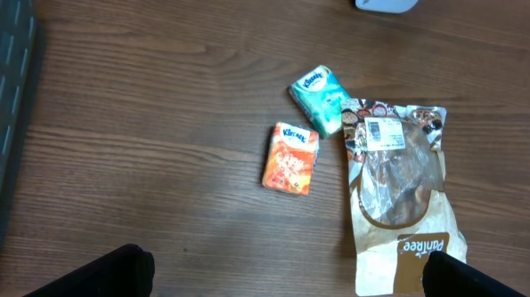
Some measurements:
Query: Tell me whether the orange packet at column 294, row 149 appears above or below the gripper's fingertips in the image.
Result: In the image, the orange packet at column 294, row 149 is above the gripper's fingertips.
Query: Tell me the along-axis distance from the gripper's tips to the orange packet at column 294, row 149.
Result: The approach-axis offset between the TCP and the orange packet at column 294, row 149 is 9 inches.
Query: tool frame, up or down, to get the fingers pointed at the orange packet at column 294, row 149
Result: In the gripper's own frame, the vertical direction toward the orange packet at column 294, row 149 is down.
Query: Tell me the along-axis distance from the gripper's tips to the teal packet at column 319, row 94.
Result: The approach-axis offset between the TCP and the teal packet at column 319, row 94 is 11 inches.
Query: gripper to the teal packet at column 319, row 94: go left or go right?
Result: In the photo, the teal packet at column 319, row 94 is found to the right of the gripper.
